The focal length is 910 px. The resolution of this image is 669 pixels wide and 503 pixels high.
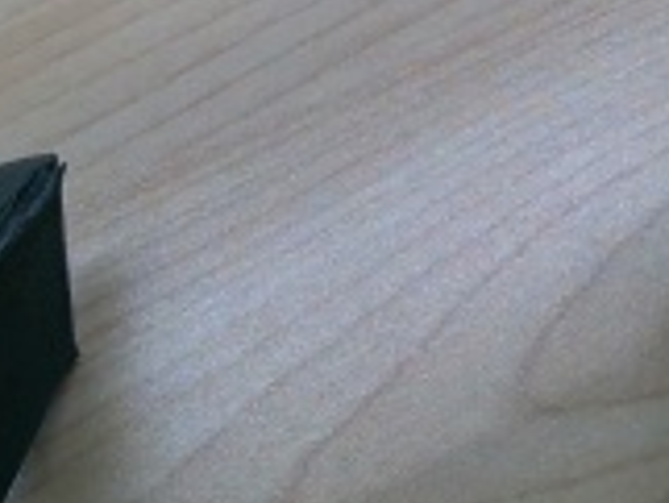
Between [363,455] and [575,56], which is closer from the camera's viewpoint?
[363,455]

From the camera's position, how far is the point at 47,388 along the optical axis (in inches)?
3.57

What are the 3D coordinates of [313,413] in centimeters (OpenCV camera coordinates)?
(-0.2, 1.8, 10.1)

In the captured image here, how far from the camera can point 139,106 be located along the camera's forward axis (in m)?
0.116

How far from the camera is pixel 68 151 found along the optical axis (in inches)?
4.48

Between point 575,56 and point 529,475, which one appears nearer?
point 529,475

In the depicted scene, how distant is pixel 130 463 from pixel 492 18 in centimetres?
7.4

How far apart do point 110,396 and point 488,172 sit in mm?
52

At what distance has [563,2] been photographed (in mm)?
124

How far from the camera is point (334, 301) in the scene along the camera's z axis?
10.6cm

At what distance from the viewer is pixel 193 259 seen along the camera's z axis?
0.355 ft

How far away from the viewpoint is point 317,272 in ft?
0.354

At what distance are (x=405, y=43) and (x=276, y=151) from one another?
2.4 cm

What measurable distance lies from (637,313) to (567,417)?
0.050 feet

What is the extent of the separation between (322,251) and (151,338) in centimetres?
2.2

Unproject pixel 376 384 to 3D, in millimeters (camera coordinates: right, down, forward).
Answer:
(5, 15, 103)

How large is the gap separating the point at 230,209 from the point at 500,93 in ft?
0.127

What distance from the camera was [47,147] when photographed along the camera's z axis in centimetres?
11.4

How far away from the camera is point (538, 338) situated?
10.5 cm

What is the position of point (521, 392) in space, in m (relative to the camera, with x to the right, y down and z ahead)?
(0.021, 0.015, 0.102)
